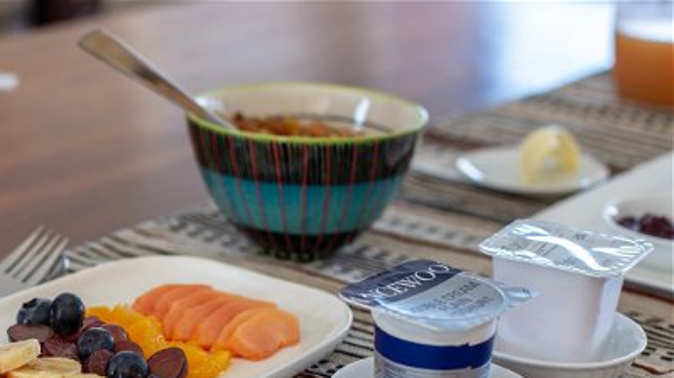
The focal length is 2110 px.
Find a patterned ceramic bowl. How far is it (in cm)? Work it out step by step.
Location: (306, 166)
Opposite edges: (201, 172), (413, 151)
Size in the image = √((413 − 201)² + (172 − 151)²) = 213 px
Actual size ≈ 12.1 cm
Distance = focal length × actual size / size in the image = 2110 × 12.1 / 213 = 119.9 cm
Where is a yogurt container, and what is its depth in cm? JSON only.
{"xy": [431, 343], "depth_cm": 95.0}
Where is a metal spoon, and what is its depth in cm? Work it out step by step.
Location: (144, 73)
Opposite edges: (85, 34), (235, 129)
Size in the image = √((235 − 85)² + (129 − 34)²) = 178 px
Actual size ≈ 10.2 cm
Distance = focal length × actual size / size in the image = 2110 × 10.2 / 178 = 120.9 cm
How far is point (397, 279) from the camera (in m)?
0.981
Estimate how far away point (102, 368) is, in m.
1.002
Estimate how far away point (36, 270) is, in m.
1.172
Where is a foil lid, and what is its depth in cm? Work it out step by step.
Location: (434, 296)
Opposite edges: (342, 289), (531, 297)
Size in the image = √((531 − 342)² + (297 − 289)²) = 189 px
Actual size ≈ 8.7 cm
Distance = focal length × actual size / size in the image = 2110 × 8.7 / 189 = 97.1 cm
